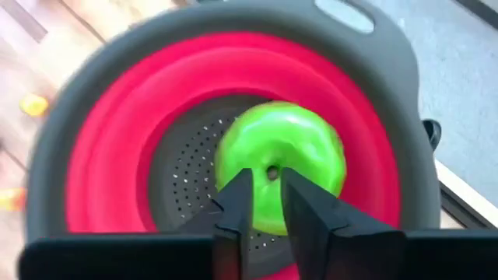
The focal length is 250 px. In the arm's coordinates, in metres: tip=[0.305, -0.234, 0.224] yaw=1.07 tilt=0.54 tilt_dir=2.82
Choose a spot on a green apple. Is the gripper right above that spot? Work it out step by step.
Green apple: at (278, 137)
Spot straight below the gripper: (272, 181)
Offset right in the picture: about 0.003 m
Offset up in the picture: about 0.023 m
Picture right, in the arm's axes = (cos(yaw), sin(yaw)) = (cos(1.07), sin(1.07)) = (0.480, 0.877)
Picture up, in the arm's axes = (-sin(yaw), cos(yaw)) = (-0.877, 0.480)
Move = offset right * picture right + offset up * picture up = 0.003 * (0.480, 0.877) + 0.023 * (-0.877, 0.480) = (-0.019, 0.014) m
Goal = tip + move = (0.305, -0.234) + (-0.019, 0.014) = (0.286, -0.220) m
Length of the move = sqrt((-0.019)^2 + 0.014^2) = 0.024 m
Lined up (within 0.02 m)? 0.024 >= 0.02, so no
